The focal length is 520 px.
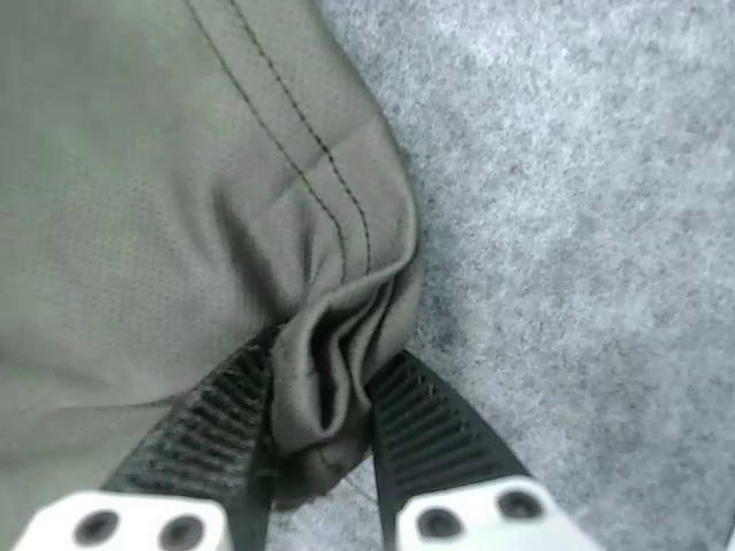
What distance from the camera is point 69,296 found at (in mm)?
122

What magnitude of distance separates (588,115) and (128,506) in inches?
4.60

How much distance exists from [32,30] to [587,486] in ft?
0.55

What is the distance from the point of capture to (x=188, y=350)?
0.410ft

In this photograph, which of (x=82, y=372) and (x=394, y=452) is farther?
(x=82, y=372)

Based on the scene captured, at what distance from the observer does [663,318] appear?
0.407ft

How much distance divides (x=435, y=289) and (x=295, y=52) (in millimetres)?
63

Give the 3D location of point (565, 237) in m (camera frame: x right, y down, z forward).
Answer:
(0.048, -0.007, 0.122)

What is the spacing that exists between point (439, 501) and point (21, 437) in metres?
0.11

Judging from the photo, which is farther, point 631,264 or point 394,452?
point 631,264

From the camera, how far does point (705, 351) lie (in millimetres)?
125

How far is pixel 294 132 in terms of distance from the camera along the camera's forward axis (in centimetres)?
11.6

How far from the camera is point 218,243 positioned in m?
0.12

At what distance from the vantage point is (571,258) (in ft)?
0.40

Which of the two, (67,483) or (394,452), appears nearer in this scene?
(394,452)

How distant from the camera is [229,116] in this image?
11.6 cm

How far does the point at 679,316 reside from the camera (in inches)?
4.87

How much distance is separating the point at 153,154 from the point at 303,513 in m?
0.10

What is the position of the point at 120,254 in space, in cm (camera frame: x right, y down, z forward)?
(-5.5, -0.3, 12.0)

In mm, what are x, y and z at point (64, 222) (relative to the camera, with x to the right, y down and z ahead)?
(-68, -11, 120)

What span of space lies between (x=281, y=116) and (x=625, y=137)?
3.03 inches
